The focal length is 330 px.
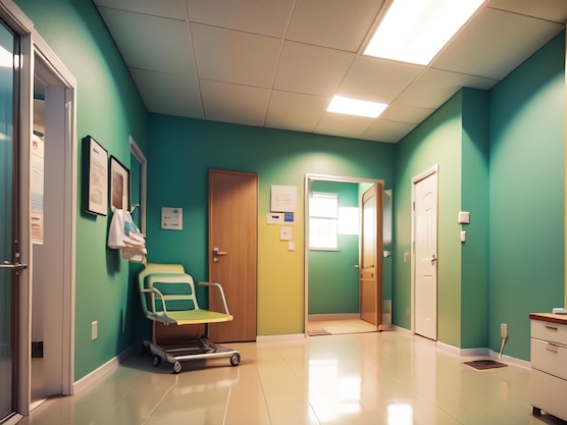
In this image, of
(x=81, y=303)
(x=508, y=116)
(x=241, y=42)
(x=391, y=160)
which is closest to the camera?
(x=81, y=303)

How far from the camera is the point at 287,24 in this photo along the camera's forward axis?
246 cm

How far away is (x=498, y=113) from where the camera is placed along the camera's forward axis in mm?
3286

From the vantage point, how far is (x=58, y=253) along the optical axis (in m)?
2.03

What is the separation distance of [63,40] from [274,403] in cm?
259

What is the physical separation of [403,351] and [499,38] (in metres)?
3.02

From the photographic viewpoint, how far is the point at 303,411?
6.48 ft

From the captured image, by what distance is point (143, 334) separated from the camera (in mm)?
3680

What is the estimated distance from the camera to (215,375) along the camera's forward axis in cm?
265

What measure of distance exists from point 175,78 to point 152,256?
2012mm

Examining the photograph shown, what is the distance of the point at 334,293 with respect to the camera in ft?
19.1

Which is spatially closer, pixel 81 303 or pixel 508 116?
pixel 81 303

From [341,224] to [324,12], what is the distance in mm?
4152

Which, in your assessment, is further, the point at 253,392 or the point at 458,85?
the point at 458,85

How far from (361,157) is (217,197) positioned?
84.1 inches

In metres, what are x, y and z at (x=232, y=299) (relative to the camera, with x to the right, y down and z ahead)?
(-0.63, 1.06, 3.96)

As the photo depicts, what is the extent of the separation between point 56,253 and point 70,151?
0.65 metres

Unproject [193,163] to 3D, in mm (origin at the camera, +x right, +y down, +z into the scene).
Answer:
(-1133, -614, 4093)

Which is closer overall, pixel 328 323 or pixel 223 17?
pixel 223 17

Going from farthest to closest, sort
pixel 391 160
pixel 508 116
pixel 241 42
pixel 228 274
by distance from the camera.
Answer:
pixel 391 160 > pixel 228 274 > pixel 508 116 > pixel 241 42

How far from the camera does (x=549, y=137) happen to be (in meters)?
2.68

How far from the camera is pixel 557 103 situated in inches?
103

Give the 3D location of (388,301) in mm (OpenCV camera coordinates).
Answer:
(1513, 1286, 4705)
